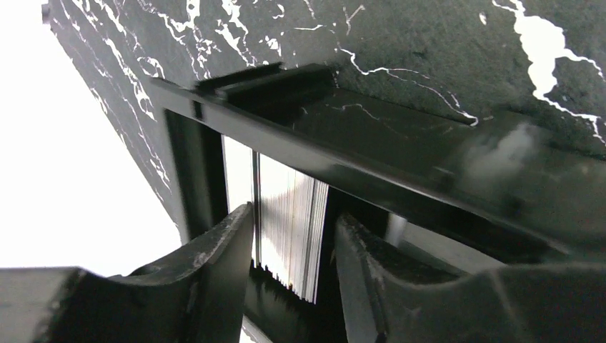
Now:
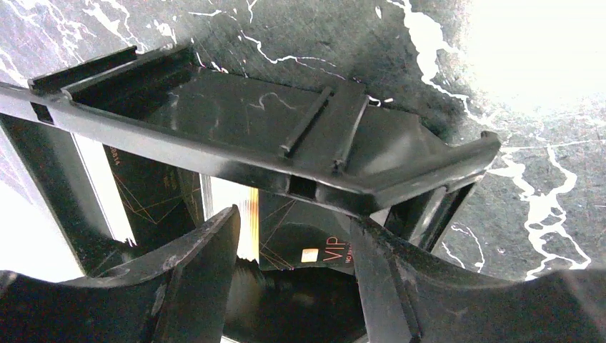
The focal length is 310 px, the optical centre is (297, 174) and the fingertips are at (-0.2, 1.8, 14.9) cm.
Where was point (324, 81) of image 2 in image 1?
[415, 94]
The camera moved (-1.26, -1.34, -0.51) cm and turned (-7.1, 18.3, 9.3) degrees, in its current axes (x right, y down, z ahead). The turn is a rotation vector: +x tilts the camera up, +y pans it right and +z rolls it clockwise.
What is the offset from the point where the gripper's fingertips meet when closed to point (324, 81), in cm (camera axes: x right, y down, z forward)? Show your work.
Match in image 1: (415, 94)
Lens distortion: small
With the camera's turn undone = (415, 94) rotated by (7.1, -18.3, -9.3) degrees = (297, 47)
Shift in y = 47 - 81 = -34 px
Pixels from centre = 47 - 174 = -127 px
Depth = (focal length * move down - pixels from centre * move ahead) / shift = (310 * (-1.34) - (-127) * (-0.51)) / (-34) = (-415.4 - 64.77) / (-34) = -480.17 / (-34) = 14.1 cm
Right of the camera = (x - centre x) * depth / focal length = (324 - 297) * 14.1 / 310 = 1.2 cm
Down from the camera = (y - centre y) * depth / focal length = (81 - 174) * 14.1 / 310 = -4.2 cm
From the fingertips = (right, down, depth) - fingertips = (1.2, -4.2, 14.1) - (-0.2, 1.8, 14.9) = (1.4, -6.0, -0.8) cm
Between the fingers? no
